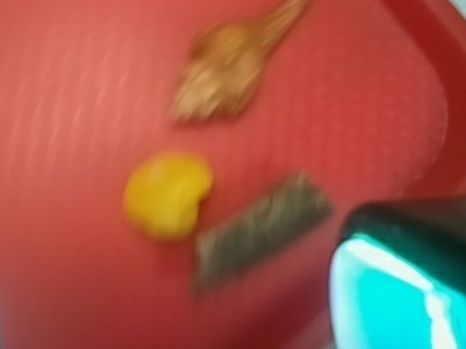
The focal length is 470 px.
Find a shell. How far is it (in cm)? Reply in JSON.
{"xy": [234, 60], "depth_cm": 18.0}
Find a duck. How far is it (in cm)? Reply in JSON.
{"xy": [167, 194], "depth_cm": 17.3}
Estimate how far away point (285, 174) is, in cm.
20.1
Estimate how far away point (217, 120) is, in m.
0.202
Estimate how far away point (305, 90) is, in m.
0.207
